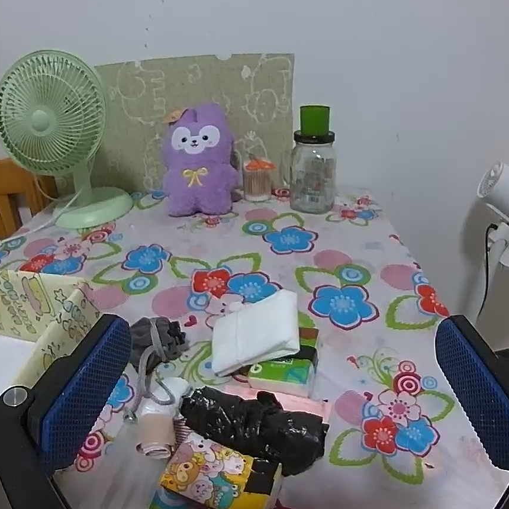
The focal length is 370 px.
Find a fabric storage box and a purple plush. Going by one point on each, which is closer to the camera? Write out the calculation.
Fabric storage box: at (38, 316), depth ≈ 29.6 cm
Purple plush: at (199, 140), depth ≈ 65.5 cm
Compare the depths: 29.6 < 65.5
Answer: fabric storage box
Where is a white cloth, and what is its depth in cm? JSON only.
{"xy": [261, 330], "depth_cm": 31.2}
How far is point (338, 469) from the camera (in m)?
0.224
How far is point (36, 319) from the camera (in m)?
0.297
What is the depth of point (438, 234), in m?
0.865
